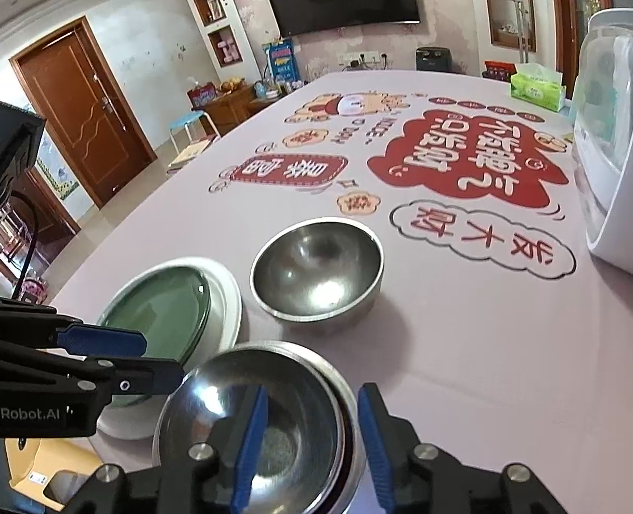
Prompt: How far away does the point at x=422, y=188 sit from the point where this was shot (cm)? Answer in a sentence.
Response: I'd say 39.7 centimetres.

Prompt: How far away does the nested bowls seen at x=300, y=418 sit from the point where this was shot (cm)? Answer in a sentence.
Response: I'd say 17.0 centimetres.

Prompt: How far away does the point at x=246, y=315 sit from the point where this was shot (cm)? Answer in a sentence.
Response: I'd say 31.1 centimetres.

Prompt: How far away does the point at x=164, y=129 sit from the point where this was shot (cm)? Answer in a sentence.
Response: I'd say 330.5 centimetres.

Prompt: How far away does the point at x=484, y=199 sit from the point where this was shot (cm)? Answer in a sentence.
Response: I'd say 35.8 centimetres.

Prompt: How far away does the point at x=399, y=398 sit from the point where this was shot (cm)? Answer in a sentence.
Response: I'd say 21.7 centimetres.

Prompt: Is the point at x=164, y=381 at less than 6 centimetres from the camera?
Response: No

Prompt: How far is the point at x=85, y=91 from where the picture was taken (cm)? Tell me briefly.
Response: Roughly 243.0 centimetres from the viewpoint.

